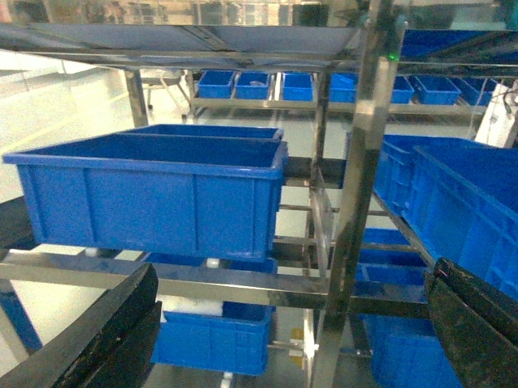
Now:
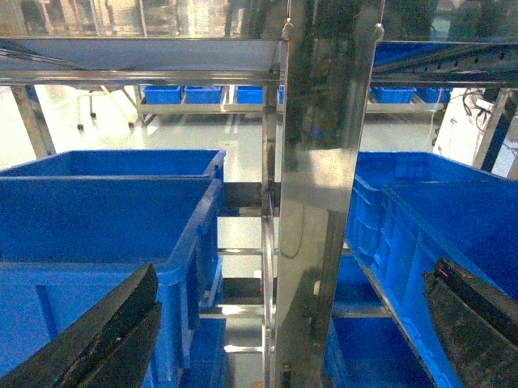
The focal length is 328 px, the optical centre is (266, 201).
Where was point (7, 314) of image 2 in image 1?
[171, 195]
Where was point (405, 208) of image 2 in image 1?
[429, 158]
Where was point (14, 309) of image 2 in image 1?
[176, 191]
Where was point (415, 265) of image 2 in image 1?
[434, 198]
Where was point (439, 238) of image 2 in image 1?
[451, 172]
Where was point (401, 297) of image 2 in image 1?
[423, 227]
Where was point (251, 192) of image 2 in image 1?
[301, 166]
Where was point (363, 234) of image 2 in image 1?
[396, 190]
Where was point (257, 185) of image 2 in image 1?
[307, 160]
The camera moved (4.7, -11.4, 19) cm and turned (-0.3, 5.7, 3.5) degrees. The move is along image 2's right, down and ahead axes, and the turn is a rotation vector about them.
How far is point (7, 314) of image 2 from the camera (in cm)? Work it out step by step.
Match in image 1: (171, 195)
Lens distortion: small
Without the rotation = (171, 195) rotated by (0.3, -5.7, -3.5) degrees = (134, 200)
Parallax in x = 134 − 7 = 127 px
Pixels from centre = 134 − 266 = -132 px
Depth = (focal length × move right − pixels from centre × move ahead) ÷ parallax = (328 × 4.7 − (-132) × 19) ÷ 127 = (1541.6 − (-2508)) ÷ 127 = 4049.6 ÷ 127 = 31.9 cm
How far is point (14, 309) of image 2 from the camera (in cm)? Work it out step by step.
Match in image 1: (176, 191)
Lens distortion: small
Without the rotation = (176, 191) rotated by (0.3, -5.7, -3.5) degrees = (139, 196)
Parallax in x = 139 − 14 = 125 px
Pixels from centre = 139 − 266 = -127 px
Depth = (focal length × move right − pixels from centre × move ahead) ÷ parallax = (328 × 4.7 − (-127) × 19) ÷ 125 = (1541.6 − (-2413)) ÷ 125 = 3954.6 ÷ 125 = 31.6 cm
